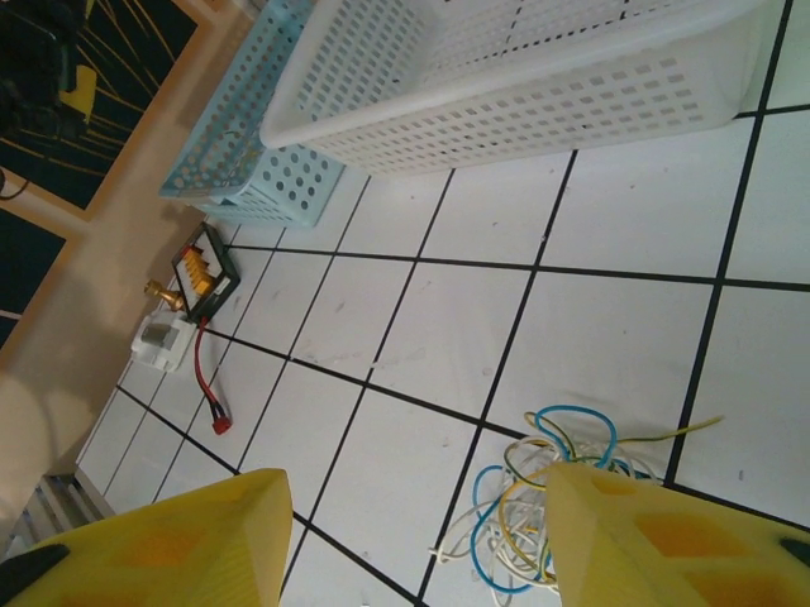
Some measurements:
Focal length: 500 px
If every pixel's x were replaced by width minus x, which side would the white basket @ 620,62 land on, right or left?
=> Left.
Is the strip of image to the left of the pale blue perforated basket @ 262,182 narrower than the strip to its right?
=> Yes.
